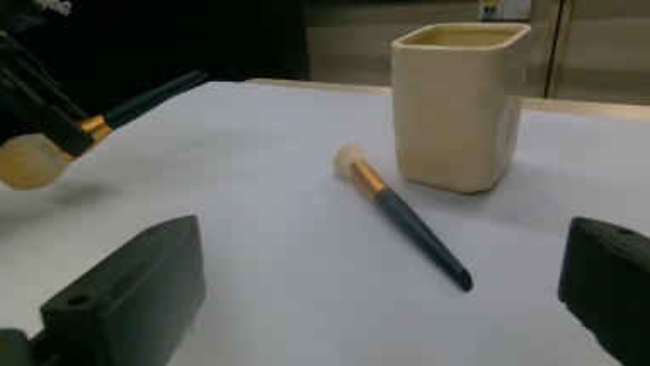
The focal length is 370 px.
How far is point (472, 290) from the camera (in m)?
0.207
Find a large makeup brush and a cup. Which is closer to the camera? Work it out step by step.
Large makeup brush: pixel (353, 167), depth: about 30.7 cm
Cup: pixel (458, 62), depth: about 22.8 cm
Comparison: 22.8 < 30.7
Answer: cup
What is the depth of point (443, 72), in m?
0.237
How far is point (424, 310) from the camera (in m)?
0.200
